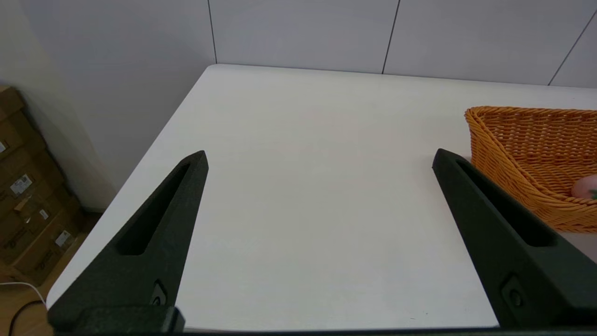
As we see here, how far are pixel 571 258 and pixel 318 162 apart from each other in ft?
1.285

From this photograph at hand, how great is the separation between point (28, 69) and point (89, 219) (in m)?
0.554

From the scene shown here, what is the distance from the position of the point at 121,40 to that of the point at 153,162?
1.362 ft

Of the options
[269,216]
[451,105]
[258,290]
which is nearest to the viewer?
[258,290]

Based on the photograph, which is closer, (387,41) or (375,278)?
(375,278)

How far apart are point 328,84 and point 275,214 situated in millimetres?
384

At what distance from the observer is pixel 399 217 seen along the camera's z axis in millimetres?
390

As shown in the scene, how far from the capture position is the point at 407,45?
677 mm

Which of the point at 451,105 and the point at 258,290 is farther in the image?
the point at 451,105

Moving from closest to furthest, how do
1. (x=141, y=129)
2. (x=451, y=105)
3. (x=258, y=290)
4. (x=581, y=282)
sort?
(x=581, y=282) → (x=258, y=290) → (x=451, y=105) → (x=141, y=129)

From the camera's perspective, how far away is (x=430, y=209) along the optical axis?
0.405 m

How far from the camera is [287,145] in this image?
0.484m

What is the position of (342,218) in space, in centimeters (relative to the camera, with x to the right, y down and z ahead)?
(5.0, 5.8, 38.1)

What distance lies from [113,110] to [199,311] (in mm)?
710

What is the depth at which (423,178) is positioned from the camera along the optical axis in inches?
17.70

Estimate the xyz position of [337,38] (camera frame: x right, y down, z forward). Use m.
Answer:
(0.076, -0.296, 0.667)

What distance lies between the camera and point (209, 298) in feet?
0.959

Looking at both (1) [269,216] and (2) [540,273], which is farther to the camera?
(1) [269,216]

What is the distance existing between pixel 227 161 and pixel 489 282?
1.298ft

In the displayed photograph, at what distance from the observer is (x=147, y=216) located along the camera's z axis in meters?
0.084

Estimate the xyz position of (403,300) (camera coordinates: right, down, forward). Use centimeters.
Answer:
(10.3, 13.1, 30.7)

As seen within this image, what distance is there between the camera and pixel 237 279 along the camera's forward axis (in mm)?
310

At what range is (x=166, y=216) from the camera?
84mm
